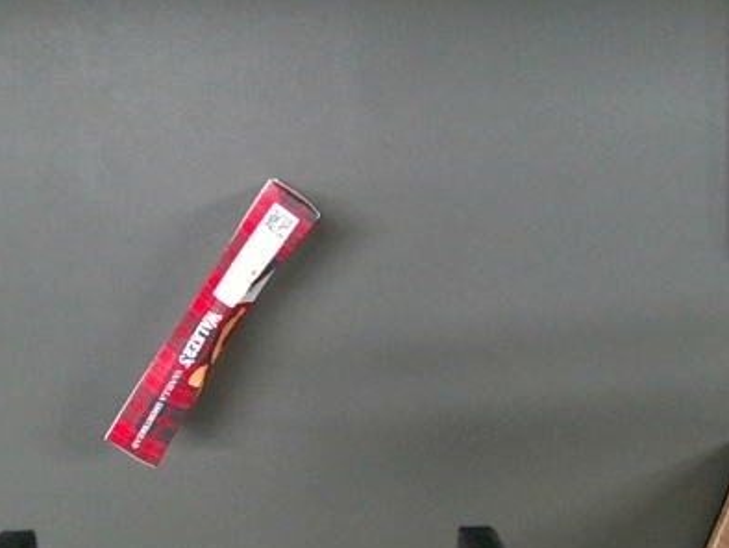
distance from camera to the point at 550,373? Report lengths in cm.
58.6 cm
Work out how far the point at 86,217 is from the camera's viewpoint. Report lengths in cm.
53.1 cm
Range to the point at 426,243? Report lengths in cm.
56.2 cm
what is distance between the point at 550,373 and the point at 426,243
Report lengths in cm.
14.6 cm
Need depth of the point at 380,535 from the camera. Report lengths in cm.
59.0 cm
